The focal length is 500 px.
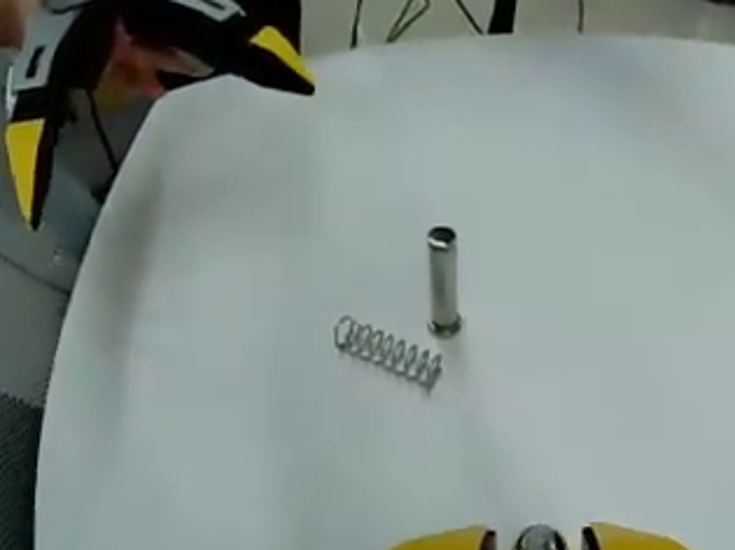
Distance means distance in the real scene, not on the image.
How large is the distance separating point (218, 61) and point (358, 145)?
13.9cm

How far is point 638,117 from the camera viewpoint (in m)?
0.359

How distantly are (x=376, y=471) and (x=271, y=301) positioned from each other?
0.113m

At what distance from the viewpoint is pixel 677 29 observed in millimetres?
2559

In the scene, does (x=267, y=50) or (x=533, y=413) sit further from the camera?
(x=267, y=50)

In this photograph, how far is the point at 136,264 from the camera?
308mm

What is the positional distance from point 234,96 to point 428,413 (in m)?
0.384

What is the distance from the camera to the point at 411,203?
30.5cm

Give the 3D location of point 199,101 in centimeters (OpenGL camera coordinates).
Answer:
(-18.3, 17.5, -47.0)

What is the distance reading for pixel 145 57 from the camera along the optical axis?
10.12 inches

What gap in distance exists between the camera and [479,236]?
0.908ft

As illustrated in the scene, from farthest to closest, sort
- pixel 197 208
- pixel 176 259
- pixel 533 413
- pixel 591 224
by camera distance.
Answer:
pixel 197 208 > pixel 176 259 > pixel 591 224 > pixel 533 413

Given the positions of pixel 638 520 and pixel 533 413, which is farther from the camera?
pixel 533 413

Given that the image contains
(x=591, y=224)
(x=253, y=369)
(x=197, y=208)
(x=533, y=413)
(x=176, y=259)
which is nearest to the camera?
(x=533, y=413)

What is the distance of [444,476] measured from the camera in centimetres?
18.5

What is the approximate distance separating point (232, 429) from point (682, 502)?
20.0cm

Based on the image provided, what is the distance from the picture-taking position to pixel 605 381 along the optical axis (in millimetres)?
202

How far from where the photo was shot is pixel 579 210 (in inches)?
11.14

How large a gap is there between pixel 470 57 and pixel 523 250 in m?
0.286

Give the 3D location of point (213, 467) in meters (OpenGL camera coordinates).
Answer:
(-0.074, -0.082, -0.204)

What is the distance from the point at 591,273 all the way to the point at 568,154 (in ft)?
0.394

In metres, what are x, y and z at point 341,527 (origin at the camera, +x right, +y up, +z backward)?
(-0.015, -0.098, -0.177)
